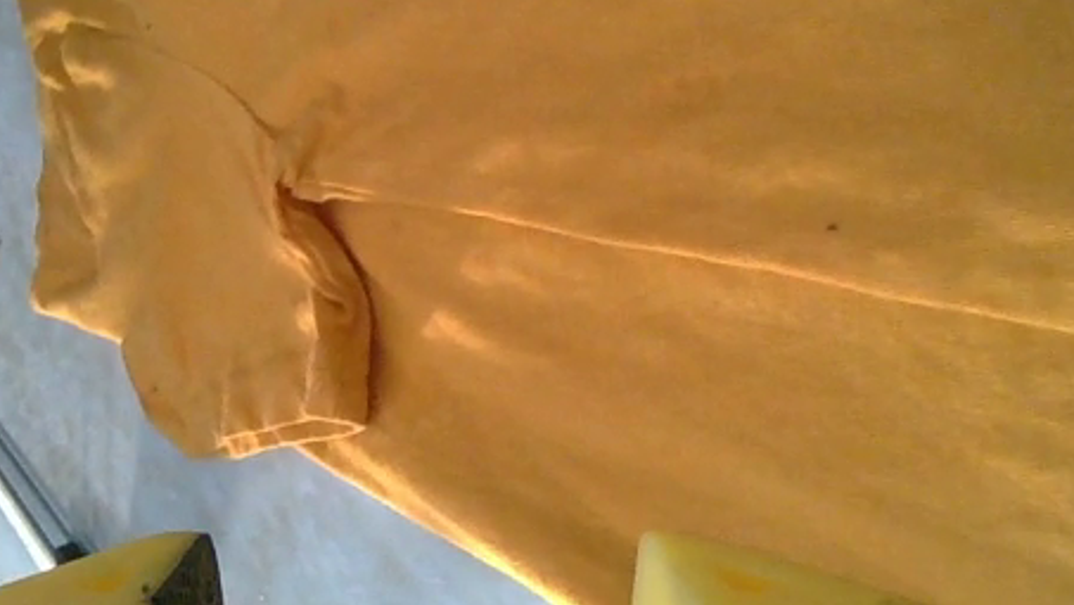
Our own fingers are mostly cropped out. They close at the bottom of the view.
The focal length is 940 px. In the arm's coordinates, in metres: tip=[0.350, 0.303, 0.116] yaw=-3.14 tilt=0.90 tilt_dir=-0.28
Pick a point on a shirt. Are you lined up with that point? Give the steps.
Shirt: at (681, 3)
Going straight down, the gripper lands at: (885, 349)
Offset right in the picture ≈ -0.043 m
Offset up in the picture ≈ 0.056 m
Picture right, in the arm's axes = (cos(yaw), sin(yaw)) = (cos(-3.14), sin(-3.14)) = (-1.000, -0.002)
Picture up, in the arm's axes = (-sin(yaw), cos(yaw)) = (0.002, -1.000)
Move = offset right × picture right + offset up × picture up = -0.043 × (-1.000, -0.002) + 0.056 × (0.002, -1.000) = (0.043, -0.056) m
Goal = tip + move = (0.350, 0.303) + (0.043, -0.056) = (0.393, 0.247) m
Length of the move = √(0.043² + (-0.056)²) = 0.071 m
Lined up (within 0.02 m)? 0.071 ≥ 0.02, so no
